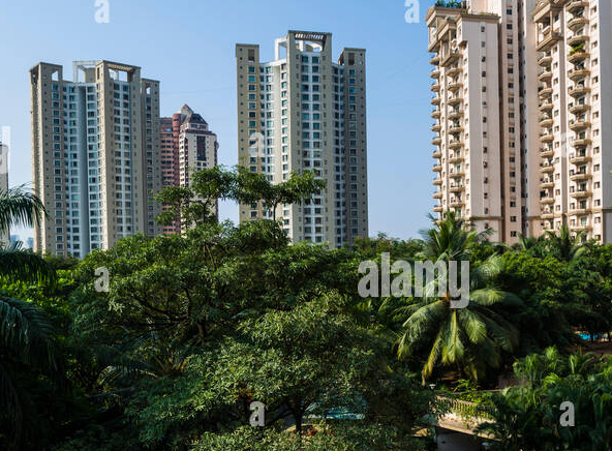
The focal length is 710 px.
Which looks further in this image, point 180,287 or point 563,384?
point 563,384

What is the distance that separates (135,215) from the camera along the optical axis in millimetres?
73631

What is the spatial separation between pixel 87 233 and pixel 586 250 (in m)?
47.2

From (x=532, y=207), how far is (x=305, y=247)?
6436 centimetres

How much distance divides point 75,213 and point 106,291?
194 ft

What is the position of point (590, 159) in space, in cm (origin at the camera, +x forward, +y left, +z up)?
(6335, -2594, 603)

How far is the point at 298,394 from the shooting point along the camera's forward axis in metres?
13.1

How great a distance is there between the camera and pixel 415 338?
92.2 ft

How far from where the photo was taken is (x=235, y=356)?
13692 millimetres

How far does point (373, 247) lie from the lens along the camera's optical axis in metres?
46.4

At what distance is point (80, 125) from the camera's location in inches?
2922

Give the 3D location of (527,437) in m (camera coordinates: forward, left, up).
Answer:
(19.95, -6.58, -6.27)

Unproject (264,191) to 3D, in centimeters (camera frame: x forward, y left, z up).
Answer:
(2278, 119, 95)

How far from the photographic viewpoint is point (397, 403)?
45.8ft

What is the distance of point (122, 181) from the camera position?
7344 cm

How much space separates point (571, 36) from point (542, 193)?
59.0 feet

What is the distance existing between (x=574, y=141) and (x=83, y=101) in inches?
1837

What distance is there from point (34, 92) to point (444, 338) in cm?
5825

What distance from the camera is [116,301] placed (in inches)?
641

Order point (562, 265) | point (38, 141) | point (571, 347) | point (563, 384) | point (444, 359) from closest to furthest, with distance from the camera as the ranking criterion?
point (563, 384), point (444, 359), point (571, 347), point (562, 265), point (38, 141)

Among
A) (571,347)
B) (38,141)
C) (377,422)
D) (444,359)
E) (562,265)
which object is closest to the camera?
(377,422)

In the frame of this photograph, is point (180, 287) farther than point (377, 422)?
Yes

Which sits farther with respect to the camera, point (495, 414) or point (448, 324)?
point (448, 324)
